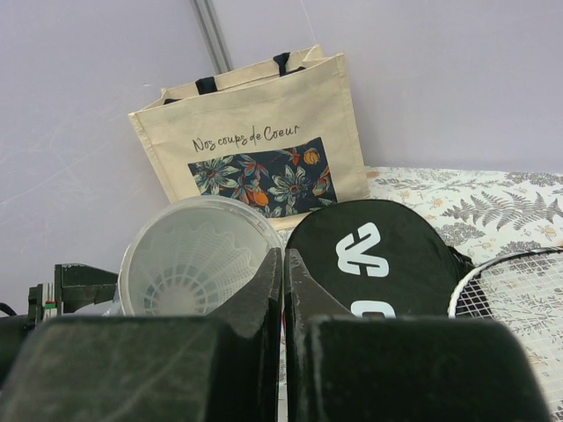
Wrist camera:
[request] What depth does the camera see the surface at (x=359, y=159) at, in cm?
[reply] Roughly 55.4 cm.
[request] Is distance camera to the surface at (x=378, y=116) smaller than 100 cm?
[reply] Yes.
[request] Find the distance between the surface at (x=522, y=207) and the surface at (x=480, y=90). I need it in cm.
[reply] Roughly 19.3 cm.
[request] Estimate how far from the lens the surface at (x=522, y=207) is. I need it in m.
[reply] Roughly 0.497 m.
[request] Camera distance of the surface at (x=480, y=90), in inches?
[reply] Roughly 21.0 in.
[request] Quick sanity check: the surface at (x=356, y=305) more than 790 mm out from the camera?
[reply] No.
